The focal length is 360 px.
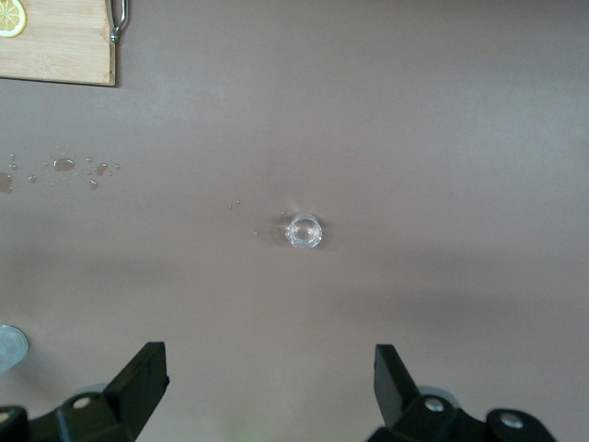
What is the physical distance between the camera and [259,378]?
24.96 inches

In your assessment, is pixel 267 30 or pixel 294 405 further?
pixel 294 405

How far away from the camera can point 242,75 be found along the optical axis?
538 millimetres

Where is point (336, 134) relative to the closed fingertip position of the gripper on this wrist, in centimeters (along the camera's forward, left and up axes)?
(38.9, -7.2, 19.5)

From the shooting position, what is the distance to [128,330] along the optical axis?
619 millimetres

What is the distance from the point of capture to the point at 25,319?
0.62 meters

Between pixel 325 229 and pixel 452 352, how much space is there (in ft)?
1.03

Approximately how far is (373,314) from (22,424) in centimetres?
56.0

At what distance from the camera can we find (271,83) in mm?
539

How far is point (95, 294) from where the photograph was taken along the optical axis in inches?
23.91

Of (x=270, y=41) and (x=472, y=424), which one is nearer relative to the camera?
(x=472, y=424)

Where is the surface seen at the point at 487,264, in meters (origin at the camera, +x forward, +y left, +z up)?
(0.588, -0.316, -0.070)

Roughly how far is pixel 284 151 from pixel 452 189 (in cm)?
27.3

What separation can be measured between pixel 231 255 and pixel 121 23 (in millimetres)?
385

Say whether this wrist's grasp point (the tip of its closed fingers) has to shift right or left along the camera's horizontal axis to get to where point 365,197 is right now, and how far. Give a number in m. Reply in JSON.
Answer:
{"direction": "right", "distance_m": 0.121}

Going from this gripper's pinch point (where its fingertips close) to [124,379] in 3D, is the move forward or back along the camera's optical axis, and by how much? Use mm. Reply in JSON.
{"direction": "back", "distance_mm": 47}

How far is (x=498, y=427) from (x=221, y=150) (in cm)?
52.4

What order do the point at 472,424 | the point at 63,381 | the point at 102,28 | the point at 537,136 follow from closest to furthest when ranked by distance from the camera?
1. the point at 472,424
2. the point at 102,28
3. the point at 537,136
4. the point at 63,381

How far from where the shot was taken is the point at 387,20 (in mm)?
520

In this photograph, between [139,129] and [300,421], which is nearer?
[139,129]

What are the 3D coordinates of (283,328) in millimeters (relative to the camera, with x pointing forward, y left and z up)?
(615, 22, -183)

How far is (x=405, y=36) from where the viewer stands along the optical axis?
52.4 cm

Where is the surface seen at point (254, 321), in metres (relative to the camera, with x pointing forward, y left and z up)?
(0.614, 0.073, -0.171)

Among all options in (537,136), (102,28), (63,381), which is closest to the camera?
(102,28)

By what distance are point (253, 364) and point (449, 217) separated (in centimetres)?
41.8

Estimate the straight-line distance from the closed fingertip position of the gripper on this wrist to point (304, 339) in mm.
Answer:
477

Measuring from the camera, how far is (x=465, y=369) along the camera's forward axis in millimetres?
624
